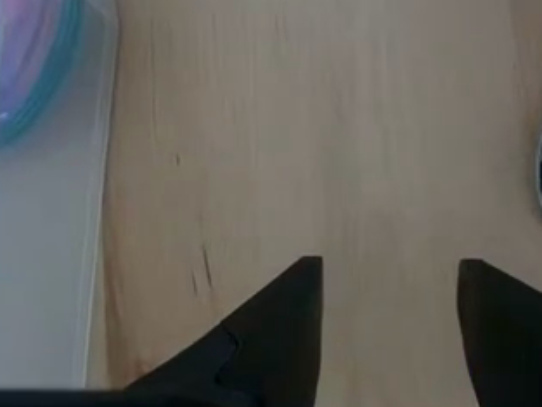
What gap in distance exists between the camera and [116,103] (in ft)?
0.57

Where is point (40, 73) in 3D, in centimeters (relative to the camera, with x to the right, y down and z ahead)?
(-6.1, -3.5, 16.0)

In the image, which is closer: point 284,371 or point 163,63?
point 284,371

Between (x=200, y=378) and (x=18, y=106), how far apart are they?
123mm

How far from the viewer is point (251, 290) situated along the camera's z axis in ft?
0.52

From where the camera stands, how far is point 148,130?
6.76 inches

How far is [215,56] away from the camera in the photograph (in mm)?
170

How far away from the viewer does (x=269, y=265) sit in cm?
16.0

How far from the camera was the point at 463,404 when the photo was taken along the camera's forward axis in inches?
5.68

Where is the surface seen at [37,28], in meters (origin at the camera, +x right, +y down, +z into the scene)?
(-0.061, -0.046, 0.156)

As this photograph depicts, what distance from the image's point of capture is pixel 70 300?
0.560ft

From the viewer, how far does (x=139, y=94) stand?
17.4 centimetres

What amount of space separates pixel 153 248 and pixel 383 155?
7.1 centimetres

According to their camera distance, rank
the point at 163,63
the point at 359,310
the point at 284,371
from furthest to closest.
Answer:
the point at 163,63 → the point at 359,310 → the point at 284,371

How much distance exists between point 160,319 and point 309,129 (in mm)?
69

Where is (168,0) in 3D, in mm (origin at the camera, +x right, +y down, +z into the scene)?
(-31, -62, 175)

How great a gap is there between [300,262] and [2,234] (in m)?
0.11

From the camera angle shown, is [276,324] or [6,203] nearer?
[276,324]

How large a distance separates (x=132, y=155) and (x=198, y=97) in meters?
0.03

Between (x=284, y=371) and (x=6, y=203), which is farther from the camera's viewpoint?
(x=6, y=203)

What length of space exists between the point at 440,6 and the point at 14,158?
13.4 cm

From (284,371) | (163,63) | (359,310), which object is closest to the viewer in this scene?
(284,371)

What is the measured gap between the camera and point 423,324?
0.15 metres
